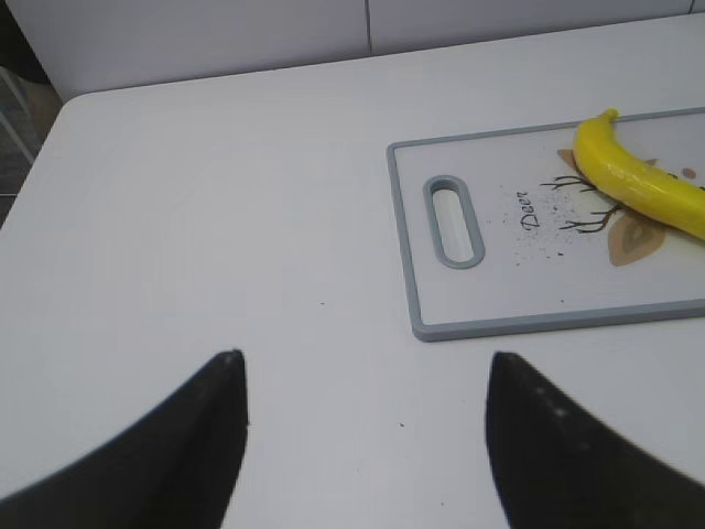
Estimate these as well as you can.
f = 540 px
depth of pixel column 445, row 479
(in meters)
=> 0.337 meters
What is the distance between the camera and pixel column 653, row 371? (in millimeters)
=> 372 millimeters
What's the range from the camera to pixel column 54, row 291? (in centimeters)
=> 47.4 centimeters
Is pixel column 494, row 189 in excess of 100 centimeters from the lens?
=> no
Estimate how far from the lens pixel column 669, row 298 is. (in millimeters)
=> 403 millimeters
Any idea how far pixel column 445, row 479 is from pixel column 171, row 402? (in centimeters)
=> 28.4 centimeters
